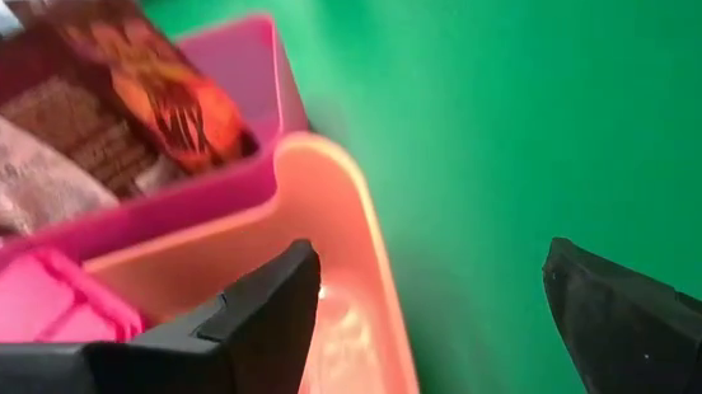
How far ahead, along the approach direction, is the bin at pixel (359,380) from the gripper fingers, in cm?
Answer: Roughly 3.1 centimetres
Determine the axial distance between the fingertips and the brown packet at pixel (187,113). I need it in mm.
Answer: Roughly 95 millimetres
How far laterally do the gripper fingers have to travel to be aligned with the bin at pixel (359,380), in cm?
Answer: Left by 2.4 centimetres
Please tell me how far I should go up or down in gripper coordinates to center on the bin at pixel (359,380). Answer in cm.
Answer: Down by 7.2 centimetres
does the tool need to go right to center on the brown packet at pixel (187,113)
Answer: Nope
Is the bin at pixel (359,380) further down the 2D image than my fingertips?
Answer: Yep
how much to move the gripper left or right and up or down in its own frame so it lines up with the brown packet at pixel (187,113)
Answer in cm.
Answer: Left by 10.6 centimetres and up by 2.3 centimetres
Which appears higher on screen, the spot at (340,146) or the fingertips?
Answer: The spot at (340,146)
